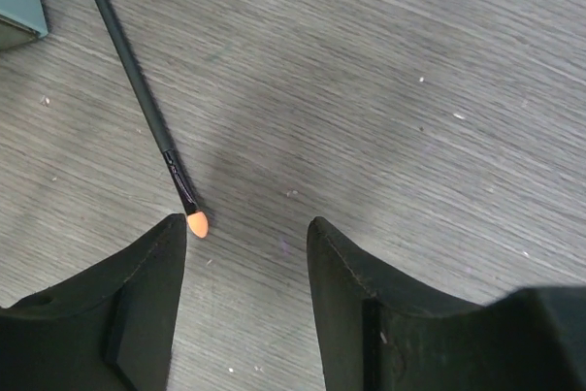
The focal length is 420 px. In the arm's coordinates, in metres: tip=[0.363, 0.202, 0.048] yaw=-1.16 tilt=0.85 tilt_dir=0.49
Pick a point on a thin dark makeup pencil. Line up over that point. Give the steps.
Thin dark makeup pencil: at (198, 222)
Going straight down, the gripper lands at: (251, 213)
Gap right in the picture ≈ -0.024 m
Gap up in the picture ≈ -0.004 m
Picture right, in the arm's axes = (cos(yaw), sin(yaw)) = (cos(-1.16), sin(-1.16)) = (0.399, -0.917)
Picture up, in the arm's axes = (-sin(yaw), cos(yaw)) = (0.917, 0.399)
Move = gap right × picture right + gap up × picture up = -0.024 × (0.399, -0.917) + (-0.004) × (0.917, 0.399) = (-0.013, 0.020) m
New position = tip + move = (0.363, 0.202) + (-0.013, 0.020) = (0.350, 0.222) m
Distance to move = √((-0.013)² + 0.020²) = 0.024 m
Lined up to begin with (within 0.02 m)? 0.024 ≥ 0.02, so no
